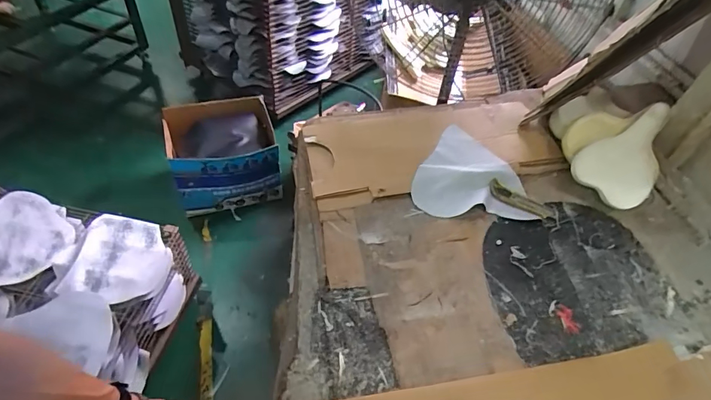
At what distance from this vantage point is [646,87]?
135.1 centimetres

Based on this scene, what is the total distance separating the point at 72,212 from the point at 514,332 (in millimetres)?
1428

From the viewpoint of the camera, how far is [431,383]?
0.701m

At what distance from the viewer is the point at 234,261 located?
1.821 meters

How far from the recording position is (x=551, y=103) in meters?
1.053

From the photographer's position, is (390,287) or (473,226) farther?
(473,226)

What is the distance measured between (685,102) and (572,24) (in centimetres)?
36.6

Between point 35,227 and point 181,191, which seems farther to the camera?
point 181,191

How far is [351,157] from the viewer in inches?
43.39

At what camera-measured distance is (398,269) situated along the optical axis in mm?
843

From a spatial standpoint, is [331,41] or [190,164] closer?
[190,164]

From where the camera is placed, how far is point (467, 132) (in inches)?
42.69

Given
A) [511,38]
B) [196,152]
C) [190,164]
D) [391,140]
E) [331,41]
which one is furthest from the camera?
[331,41]

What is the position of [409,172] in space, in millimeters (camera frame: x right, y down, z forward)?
(139, -70, 1101)

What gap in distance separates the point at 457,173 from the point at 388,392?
0.519 m

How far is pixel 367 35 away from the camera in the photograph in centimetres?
257.0

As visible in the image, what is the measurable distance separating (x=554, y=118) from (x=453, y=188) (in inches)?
14.54

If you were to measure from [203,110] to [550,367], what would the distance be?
180.6 centimetres

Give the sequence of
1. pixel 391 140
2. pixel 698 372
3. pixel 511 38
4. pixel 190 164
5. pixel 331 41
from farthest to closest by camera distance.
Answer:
pixel 331 41
pixel 190 164
pixel 511 38
pixel 391 140
pixel 698 372

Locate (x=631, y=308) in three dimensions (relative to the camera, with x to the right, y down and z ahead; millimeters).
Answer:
(527, 207, 806)

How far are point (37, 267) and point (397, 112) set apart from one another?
113.8 cm

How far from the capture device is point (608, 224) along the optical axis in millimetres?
942

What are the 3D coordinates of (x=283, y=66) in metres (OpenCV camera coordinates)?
(-0.369, -0.687, 2.201)
